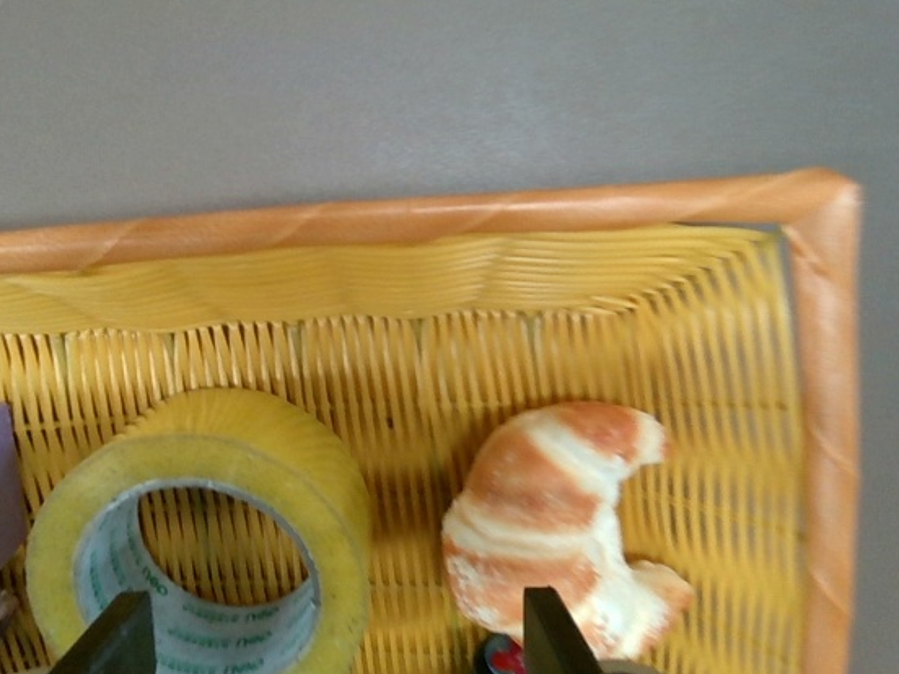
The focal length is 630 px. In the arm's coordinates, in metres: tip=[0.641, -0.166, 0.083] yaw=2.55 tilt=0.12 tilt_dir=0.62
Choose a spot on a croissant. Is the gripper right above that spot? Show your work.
Croissant: pixel (557, 521)
Going straight down, the gripper lands at: (350, 533)
Gap right in the image ~ 0.066 m
Gap up in the image ~ 0.002 m
Image right, in the arm's axes = (cos(yaw), sin(yaw)) = (cos(2.55), sin(2.55)) = (-0.830, 0.558)
Image up, in the arm's axes = (-sin(yaw), cos(yaw)) = (-0.558, -0.830)
Move = gap right * image right + gap up * image up = 0.066 * (-0.830, 0.558) + 0.002 * (-0.558, -0.830) = (-0.056, 0.035) m
Goal = tip + move = (0.641, -0.166) + (-0.056, 0.035) = (0.585, -0.131) m
Distance to move = sqrt((-0.056)**2 + 0.035**2) = 0.066 m
Lined up (within 0.02 m)? 0.066 >= 0.02, so no
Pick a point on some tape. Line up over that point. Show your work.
Tape: pixel (192, 555)
Going straight down, the gripper lands at: (350, 533)
Gap right in the image ~ -0.069 m
Gap up in the image ~ -0.035 m
Image right, in the arm's axes = (cos(yaw), sin(yaw)) = (cos(2.55), sin(2.55)) = (-0.830, 0.558)
Image up, in the arm's axes = (-sin(yaw), cos(yaw)) = (-0.558, -0.830)
Move = gap right * image right + gap up * image up = -0.069 * (-0.830, 0.558) + (-0.035) * (-0.558, -0.830) = (0.077, -0.009) m
Goal = tip + move = (0.641, -0.166) + (0.077, -0.009) = (0.718, -0.175) m
Distance to move = sqrt(0.077**2 + (-0.009)**2) = 0.078 m
Lined up before the move (within 0.02 m)? 0.078 >= 0.02, so no
